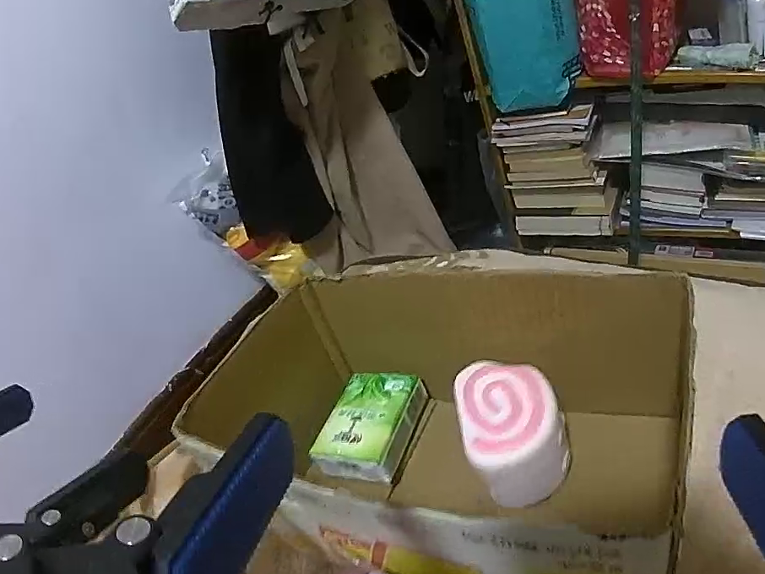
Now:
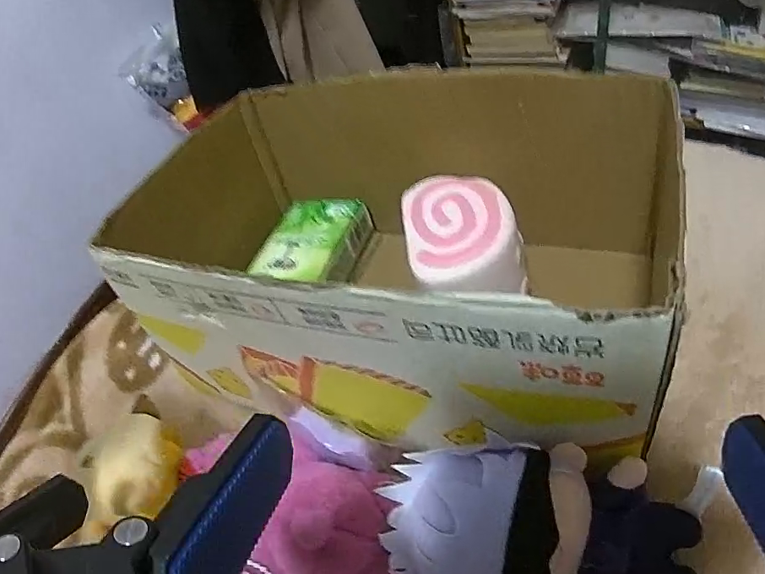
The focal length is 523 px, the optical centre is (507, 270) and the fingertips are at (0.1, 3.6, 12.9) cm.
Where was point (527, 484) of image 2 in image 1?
out of view
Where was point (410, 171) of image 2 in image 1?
[460, 352]
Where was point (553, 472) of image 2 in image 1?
out of view
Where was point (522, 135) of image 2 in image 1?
[559, 324]
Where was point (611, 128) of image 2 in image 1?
[638, 320]
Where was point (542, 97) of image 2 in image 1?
[575, 293]
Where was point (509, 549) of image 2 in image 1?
out of view
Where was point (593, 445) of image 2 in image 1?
out of view
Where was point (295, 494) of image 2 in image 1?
out of view
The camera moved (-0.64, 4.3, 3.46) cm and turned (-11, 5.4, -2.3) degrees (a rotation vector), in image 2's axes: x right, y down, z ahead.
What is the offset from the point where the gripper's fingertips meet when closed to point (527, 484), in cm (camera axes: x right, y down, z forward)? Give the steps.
In image 1: out of view, so can't triangulate
Depth ≈ 15.6 cm
Right of the camera ≈ 0.6 cm
Down from the camera ≈ 6.8 cm
From the fingertips = (right, down, depth) - fingertips = (0.6, 6.8, 15.6) - (0.1, 3.6, 12.9) = (0.5, 3.2, 2.7) cm
Between the fingers? no
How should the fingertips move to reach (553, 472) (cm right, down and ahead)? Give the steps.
In image 1: out of view, so can't triangulate
Depth ≈ 16.2 cm
Right of the camera ≈ 1.5 cm
Down from the camera ≈ 6.6 cm
From the fingertips = (right, down, depth) - fingertips = (1.5, 6.6, 16.2) - (0.1, 3.6, 12.9) = (1.4, 3.0, 3.3) cm
Between the fingers? no
